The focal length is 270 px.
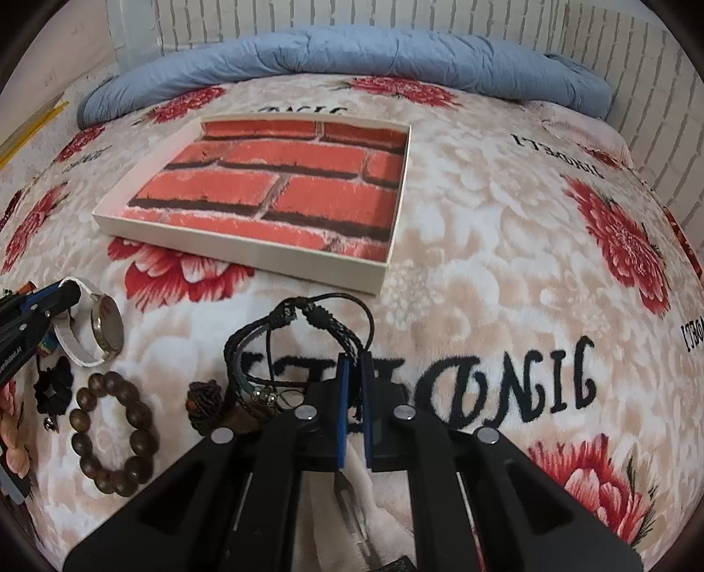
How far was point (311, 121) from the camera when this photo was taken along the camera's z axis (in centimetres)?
31.6

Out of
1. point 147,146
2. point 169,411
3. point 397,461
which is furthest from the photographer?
point 147,146

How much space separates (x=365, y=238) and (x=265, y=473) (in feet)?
0.633

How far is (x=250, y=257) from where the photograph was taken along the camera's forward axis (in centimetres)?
18.9

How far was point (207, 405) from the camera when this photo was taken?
0.419 ft

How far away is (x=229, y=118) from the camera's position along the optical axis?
0.321 metres

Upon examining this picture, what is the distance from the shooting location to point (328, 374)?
6.34 inches

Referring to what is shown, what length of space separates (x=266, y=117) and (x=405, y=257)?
11.59 inches

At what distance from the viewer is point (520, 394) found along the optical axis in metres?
0.146

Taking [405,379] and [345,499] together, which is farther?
[405,379]

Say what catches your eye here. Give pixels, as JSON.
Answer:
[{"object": "bead bracelet", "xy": [112, 434]}, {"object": "black braided cord bracelet", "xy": [304, 343]}]

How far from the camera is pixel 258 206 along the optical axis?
0.790 ft

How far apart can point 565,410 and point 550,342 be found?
0.056 m

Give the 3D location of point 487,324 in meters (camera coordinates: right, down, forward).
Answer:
(0.096, 0.025, 0.177)

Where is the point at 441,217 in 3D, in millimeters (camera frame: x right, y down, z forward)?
(82, -66, 236)

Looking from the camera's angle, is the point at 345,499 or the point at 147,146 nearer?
the point at 345,499

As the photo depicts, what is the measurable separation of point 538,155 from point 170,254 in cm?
56.6

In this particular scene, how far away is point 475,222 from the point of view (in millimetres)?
235
